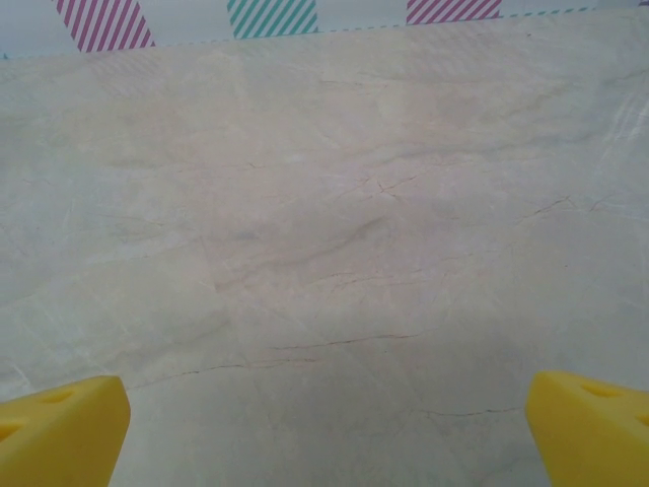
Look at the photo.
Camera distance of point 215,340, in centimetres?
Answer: About 18 centimetres
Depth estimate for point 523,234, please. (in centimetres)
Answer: About 20 centimetres
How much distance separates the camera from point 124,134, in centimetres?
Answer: About 30 centimetres
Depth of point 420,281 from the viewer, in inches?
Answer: About 8 inches
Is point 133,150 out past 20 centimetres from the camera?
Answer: Yes
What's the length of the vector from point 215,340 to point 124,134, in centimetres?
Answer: About 20 centimetres
